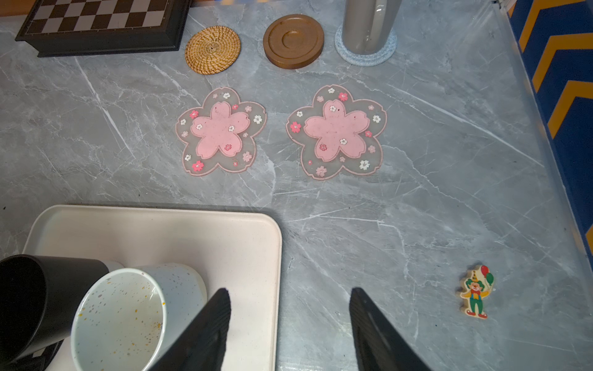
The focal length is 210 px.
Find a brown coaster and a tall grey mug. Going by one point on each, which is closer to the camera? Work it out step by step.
Brown coaster: pixel (293, 37), depth ≈ 37.8 cm
Tall grey mug: pixel (377, 19), depth ≈ 26.2 cm
Depths: 26.2 < 37.8
Closer: tall grey mug
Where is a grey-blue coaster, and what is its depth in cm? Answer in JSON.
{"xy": [371, 59], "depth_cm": 35.0}
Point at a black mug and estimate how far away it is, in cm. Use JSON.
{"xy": [46, 285], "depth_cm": 19.4}
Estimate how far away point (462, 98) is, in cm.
31.9
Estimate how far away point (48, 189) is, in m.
0.346
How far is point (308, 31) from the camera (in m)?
0.374
